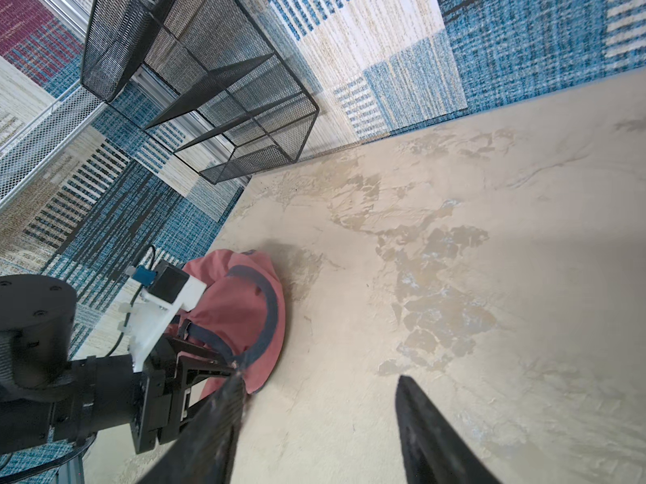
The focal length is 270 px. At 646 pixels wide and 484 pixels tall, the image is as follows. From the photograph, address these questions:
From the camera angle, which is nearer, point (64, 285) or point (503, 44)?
point (64, 285)

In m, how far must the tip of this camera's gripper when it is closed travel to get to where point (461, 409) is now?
0.183

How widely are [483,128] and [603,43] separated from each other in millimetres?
127

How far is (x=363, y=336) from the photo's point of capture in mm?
305

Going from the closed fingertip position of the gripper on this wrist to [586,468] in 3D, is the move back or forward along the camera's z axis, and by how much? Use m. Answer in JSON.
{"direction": "forward", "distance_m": 0.073}

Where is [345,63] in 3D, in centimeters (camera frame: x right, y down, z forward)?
(3.6, -26.8, 43.2)

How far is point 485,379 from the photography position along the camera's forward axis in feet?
0.720

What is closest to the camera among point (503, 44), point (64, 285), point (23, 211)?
point (64, 285)

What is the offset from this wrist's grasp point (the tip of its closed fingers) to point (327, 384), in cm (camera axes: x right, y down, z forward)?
(0.7, 9.7, 20.6)

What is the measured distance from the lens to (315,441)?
277 millimetres

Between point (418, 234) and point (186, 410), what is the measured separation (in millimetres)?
299

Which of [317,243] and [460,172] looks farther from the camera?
[317,243]

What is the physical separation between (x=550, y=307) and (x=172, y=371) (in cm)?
32.6

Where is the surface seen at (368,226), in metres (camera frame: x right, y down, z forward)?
(0.064, -0.020, 0.389)

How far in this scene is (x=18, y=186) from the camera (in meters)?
0.458

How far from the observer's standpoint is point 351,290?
0.349 meters

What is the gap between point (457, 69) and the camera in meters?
0.372

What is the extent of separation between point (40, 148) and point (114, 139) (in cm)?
13.6

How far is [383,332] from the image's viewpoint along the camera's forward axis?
292 mm

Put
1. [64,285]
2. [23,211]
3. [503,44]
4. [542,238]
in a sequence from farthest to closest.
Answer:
[23,211] → [503,44] → [542,238] → [64,285]

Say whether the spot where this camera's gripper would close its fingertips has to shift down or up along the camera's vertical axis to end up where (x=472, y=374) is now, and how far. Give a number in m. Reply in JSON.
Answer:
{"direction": "down", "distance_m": 0.052}

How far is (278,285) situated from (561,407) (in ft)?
1.019

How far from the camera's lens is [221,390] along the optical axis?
0.273 feet

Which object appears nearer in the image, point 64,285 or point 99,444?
point 64,285

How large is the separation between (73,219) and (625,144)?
0.880 meters

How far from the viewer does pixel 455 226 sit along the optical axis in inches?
12.02

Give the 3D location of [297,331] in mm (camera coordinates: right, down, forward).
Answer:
(-35, 113, 368)
